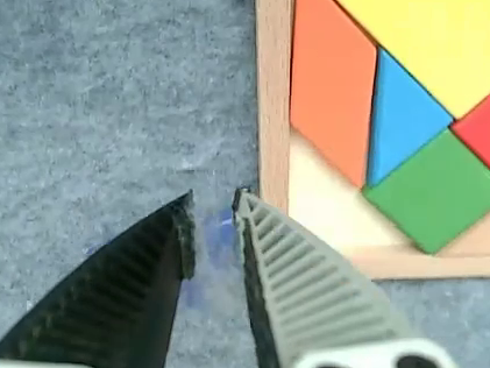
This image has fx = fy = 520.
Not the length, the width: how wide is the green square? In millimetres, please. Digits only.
34
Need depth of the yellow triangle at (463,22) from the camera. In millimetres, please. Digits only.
154
